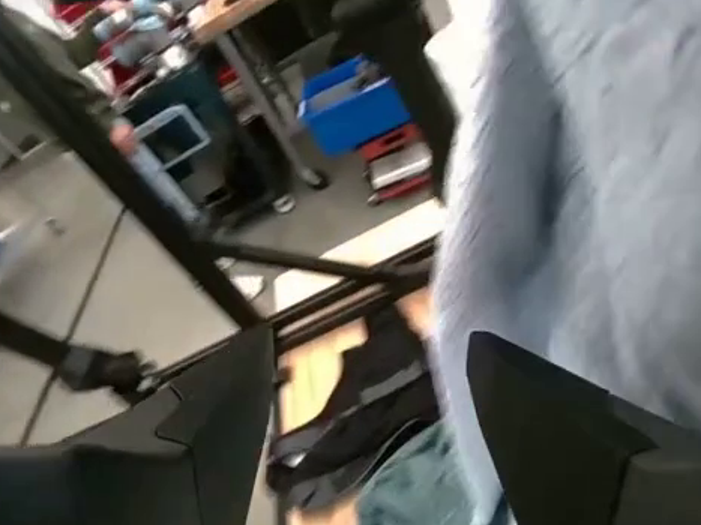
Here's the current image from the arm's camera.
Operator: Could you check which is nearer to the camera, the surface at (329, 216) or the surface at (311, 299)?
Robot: the surface at (311, 299)
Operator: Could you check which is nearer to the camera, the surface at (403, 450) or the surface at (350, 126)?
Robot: the surface at (403, 450)
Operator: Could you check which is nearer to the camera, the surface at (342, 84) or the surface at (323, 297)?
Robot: the surface at (323, 297)
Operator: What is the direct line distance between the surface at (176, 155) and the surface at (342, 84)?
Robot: 1.0 metres
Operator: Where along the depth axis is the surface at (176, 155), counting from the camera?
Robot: 2.5 metres
